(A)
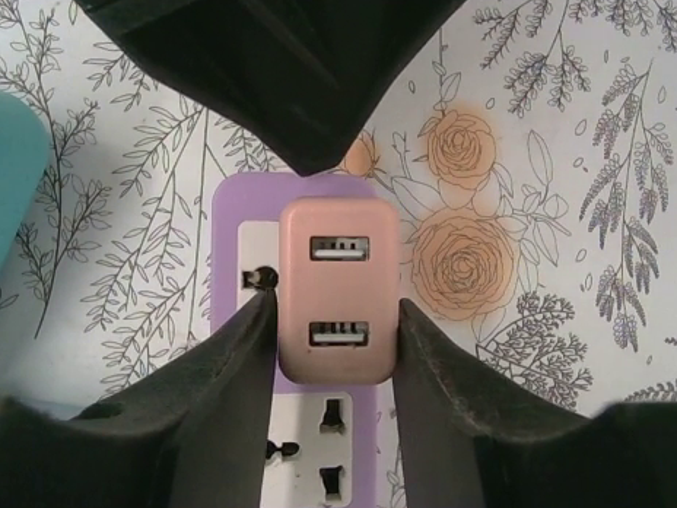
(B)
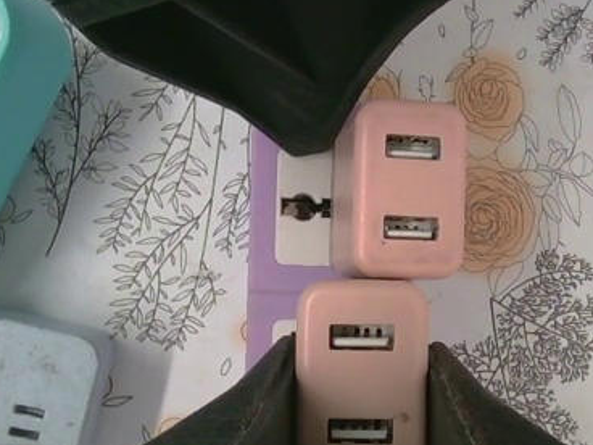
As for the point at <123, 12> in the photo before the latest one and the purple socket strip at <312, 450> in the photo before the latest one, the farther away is the purple socket strip at <312, 450> in the photo before the latest one.
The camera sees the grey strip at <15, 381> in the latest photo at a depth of 18.2 cm.
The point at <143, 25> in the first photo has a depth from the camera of 9.5 cm.
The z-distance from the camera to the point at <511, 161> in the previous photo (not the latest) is 20.9 cm.
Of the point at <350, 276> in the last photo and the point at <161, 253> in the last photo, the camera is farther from the point at <161, 253> in the last photo.
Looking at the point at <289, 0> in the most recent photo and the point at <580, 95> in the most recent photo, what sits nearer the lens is the point at <289, 0> in the most recent photo.
